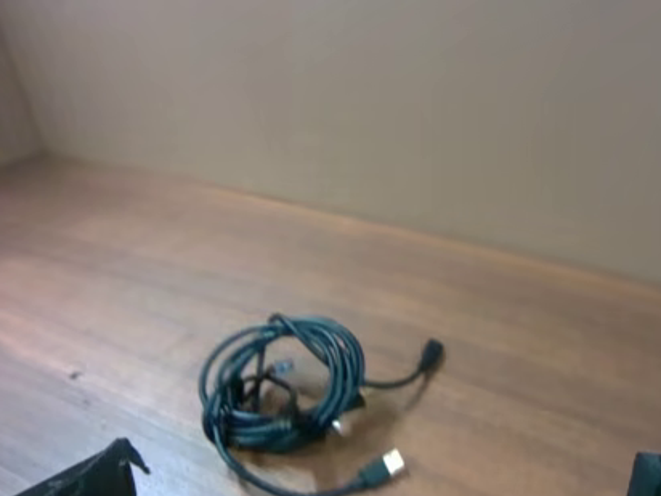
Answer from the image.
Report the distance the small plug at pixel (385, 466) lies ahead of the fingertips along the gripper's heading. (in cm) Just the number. 21.3
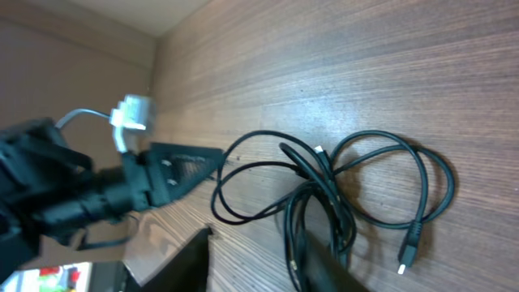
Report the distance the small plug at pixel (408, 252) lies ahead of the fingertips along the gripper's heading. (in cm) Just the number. 11.0
